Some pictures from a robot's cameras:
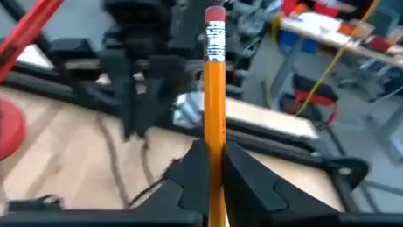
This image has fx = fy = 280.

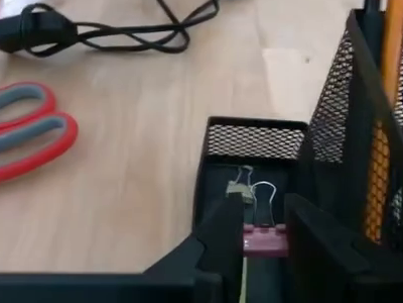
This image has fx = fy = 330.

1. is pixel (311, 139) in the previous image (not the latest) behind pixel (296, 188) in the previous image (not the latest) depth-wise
Yep.
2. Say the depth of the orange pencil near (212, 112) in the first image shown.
From where the picture was taken, the orange pencil near (212, 112) in the first image shown is about 104 mm away.
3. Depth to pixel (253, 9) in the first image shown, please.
The camera sees pixel (253, 9) in the first image shown at a depth of 1937 mm.
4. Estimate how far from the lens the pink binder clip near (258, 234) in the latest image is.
From the lens, the pink binder clip near (258, 234) in the latest image is about 97 mm away.
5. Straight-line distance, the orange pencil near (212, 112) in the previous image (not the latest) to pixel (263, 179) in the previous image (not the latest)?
The estimated distance from pixel (263, 179) in the previous image (not the latest) to the orange pencil near (212, 112) in the previous image (not the latest) is 36 mm.
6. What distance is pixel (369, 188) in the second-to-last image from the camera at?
The camera sees pixel (369, 188) in the second-to-last image at a depth of 2052 mm.
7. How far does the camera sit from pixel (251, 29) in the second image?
The camera sees pixel (251, 29) in the second image at a depth of 289 mm.
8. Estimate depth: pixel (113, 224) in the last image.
Measured from the camera, pixel (113, 224) in the last image is 172 mm away.
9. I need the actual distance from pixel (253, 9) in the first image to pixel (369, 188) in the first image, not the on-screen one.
Measured point to point, pixel (253, 9) in the first image and pixel (369, 188) in the first image are 1484 mm apart.
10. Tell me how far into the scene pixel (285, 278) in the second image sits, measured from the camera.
From where the picture was taken, pixel (285, 278) in the second image is about 148 mm away.
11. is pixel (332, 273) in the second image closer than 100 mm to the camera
Yep.
